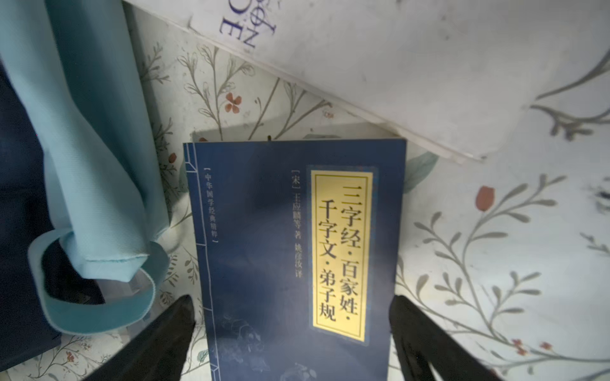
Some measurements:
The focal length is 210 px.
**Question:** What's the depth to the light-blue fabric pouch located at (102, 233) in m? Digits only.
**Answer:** 0.107

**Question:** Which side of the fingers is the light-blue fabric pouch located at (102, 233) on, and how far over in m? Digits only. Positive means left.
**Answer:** +0.095

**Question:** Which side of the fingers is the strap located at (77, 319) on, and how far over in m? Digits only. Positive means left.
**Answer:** +0.130

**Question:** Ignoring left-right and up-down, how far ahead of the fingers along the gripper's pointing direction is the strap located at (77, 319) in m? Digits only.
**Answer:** 0.020

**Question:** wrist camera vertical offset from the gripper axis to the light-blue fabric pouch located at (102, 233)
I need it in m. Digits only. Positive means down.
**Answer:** -0.019

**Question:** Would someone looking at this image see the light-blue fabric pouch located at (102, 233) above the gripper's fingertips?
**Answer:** yes

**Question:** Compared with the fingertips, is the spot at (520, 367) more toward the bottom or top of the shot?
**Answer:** bottom

